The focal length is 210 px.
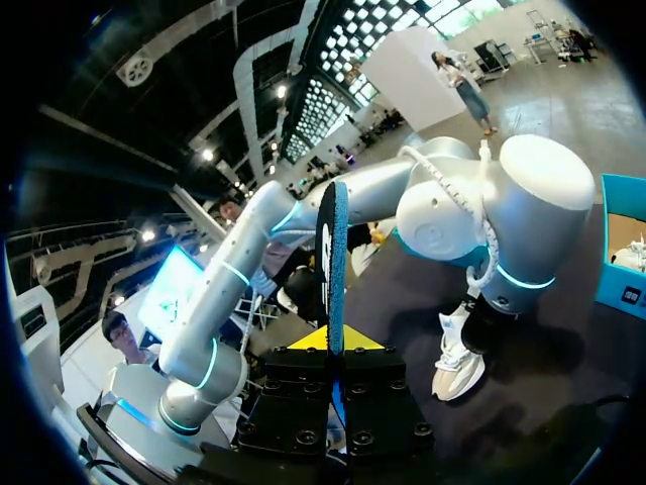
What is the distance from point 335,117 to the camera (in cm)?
661.3

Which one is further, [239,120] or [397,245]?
[239,120]

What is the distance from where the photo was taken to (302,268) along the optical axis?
1.834 metres

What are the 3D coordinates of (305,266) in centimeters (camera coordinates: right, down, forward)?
(-31.3, 17.4, 207.2)

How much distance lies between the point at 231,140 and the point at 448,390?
25.311 feet

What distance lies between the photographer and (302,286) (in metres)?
1.714

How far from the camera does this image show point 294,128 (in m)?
6.873

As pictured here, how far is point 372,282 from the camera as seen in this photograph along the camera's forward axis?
96.3cm

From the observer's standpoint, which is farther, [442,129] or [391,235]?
[442,129]

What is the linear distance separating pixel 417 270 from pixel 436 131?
5.106 m

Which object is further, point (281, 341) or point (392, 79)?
point (392, 79)

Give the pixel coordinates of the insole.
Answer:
(331, 253)

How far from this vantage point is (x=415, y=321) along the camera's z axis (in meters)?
0.631

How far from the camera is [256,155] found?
22.350ft

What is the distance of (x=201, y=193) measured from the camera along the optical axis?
625.3 centimetres

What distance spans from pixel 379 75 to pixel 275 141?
14.416 ft

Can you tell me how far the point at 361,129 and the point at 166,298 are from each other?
24.657 ft

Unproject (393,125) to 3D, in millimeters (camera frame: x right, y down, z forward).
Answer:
(1978, -4336, 6441)
